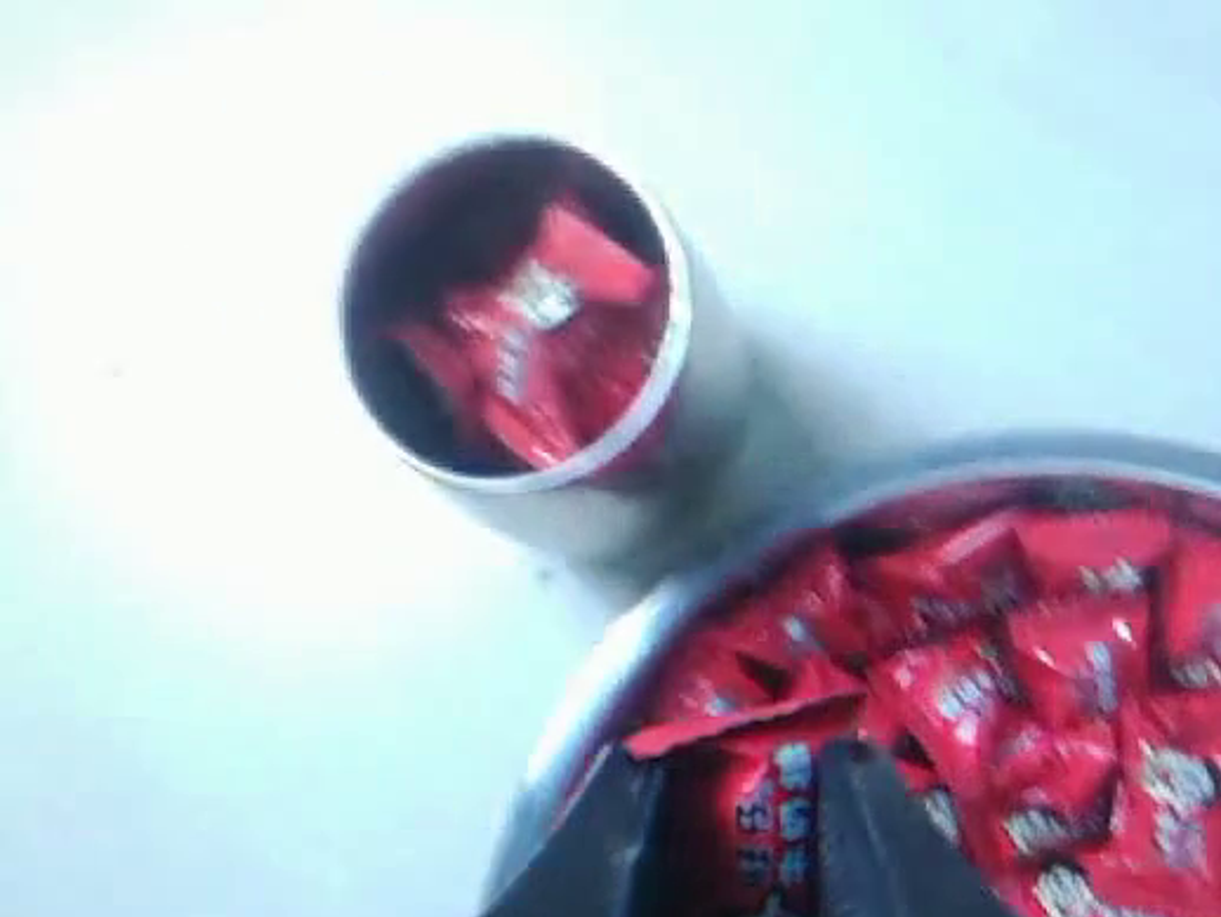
Prompt: Depth to the red candy @ [1076, 649], please. Give it in metres.
Response: 0.238 m

Prompt: I'm wondering whether the red candy @ [1076, 649] is less wide than 0.014 m. Answer yes or no.
Response: No

